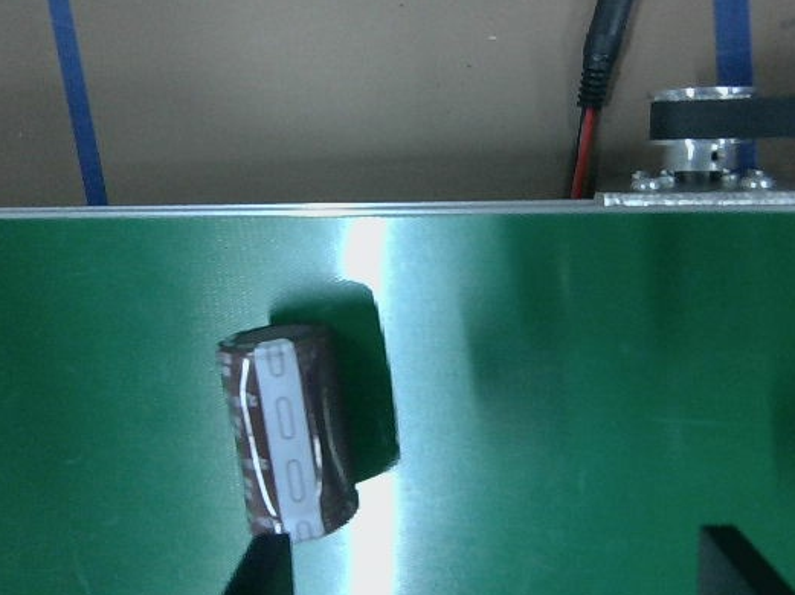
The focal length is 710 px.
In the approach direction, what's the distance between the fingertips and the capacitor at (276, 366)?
Approximately 0.023 m
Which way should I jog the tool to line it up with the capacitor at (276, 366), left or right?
Left
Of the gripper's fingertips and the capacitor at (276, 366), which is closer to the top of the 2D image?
The capacitor at (276, 366)
